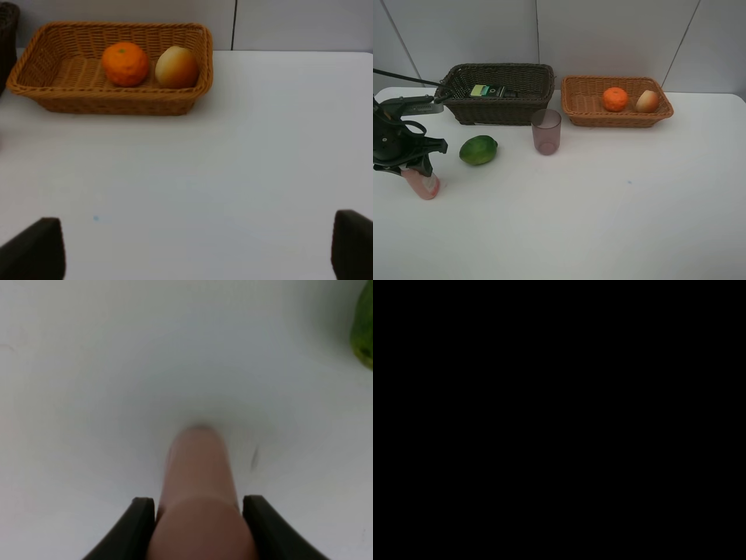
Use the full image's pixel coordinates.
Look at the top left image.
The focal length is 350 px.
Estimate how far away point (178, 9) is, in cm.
63.4
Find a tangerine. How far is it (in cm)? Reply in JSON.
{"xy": [125, 63], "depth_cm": 55.6}
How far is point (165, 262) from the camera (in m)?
0.392
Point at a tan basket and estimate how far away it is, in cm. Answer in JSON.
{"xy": [111, 104], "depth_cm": 52.8}
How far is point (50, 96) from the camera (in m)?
0.495
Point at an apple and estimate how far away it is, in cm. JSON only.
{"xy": [176, 66], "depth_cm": 52.5}
